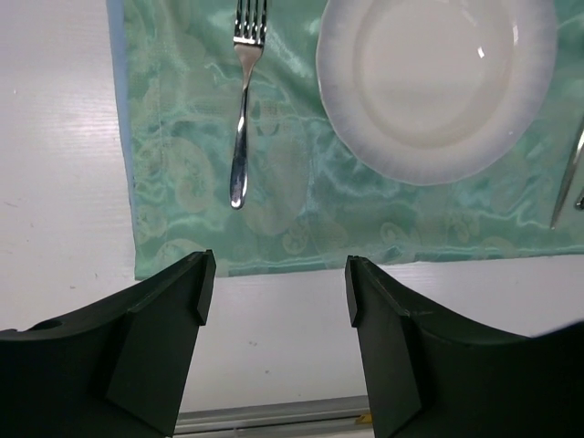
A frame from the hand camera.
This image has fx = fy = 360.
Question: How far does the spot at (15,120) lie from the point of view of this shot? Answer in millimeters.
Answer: ~304 mm

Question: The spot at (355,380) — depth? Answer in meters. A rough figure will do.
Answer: ~0.42 m

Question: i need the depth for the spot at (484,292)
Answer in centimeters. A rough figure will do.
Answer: ~41 cm

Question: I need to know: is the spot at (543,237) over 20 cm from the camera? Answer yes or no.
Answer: Yes

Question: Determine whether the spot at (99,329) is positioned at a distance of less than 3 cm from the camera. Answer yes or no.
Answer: No

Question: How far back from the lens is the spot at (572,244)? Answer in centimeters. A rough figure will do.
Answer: ~40 cm

